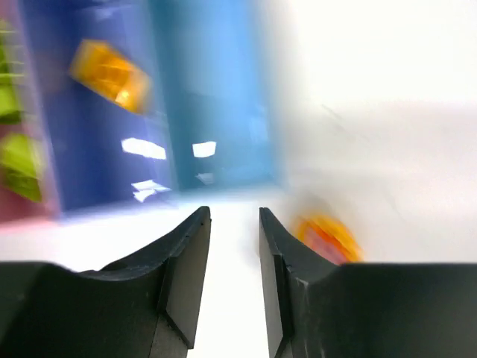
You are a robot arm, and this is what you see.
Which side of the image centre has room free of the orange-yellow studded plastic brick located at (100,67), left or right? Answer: right
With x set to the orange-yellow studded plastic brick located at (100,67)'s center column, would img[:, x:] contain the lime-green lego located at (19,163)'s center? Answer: no
